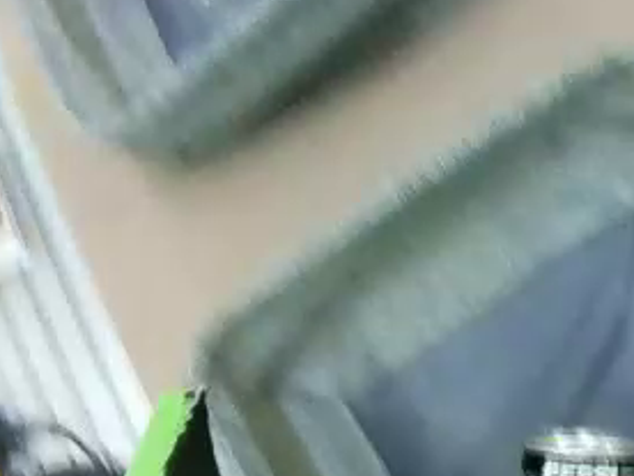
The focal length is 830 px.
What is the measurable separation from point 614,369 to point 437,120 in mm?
141

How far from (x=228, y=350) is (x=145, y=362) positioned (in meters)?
0.115

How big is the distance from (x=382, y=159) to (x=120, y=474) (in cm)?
32.2

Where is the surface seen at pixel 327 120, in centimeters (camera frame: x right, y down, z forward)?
(0.5, -5.7, 40.2)

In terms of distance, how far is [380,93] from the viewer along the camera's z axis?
395 millimetres

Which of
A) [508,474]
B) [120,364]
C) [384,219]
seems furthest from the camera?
[120,364]

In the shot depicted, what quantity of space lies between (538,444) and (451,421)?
4.1 cm

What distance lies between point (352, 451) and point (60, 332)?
1.037 feet

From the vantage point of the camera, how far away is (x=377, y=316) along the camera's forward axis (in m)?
0.367

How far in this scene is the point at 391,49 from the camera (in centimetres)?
39.5

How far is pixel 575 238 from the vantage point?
1.135 feet

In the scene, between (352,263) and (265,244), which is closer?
(352,263)

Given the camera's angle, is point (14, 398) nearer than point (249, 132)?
No

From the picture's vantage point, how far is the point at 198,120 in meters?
0.362

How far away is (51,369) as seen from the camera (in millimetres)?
602

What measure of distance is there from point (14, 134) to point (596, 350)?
1.634 feet

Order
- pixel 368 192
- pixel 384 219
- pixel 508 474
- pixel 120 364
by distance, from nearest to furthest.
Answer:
pixel 384 219 < pixel 508 474 < pixel 368 192 < pixel 120 364

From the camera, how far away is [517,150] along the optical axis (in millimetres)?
319

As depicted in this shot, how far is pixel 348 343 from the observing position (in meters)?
0.369

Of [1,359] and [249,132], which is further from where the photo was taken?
[1,359]

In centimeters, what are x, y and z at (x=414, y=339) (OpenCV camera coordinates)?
(4.3, 4.5, 36.5)

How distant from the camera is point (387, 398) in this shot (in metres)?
0.366

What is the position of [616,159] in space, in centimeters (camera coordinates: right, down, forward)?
(12.7, -3.2, 33.6)
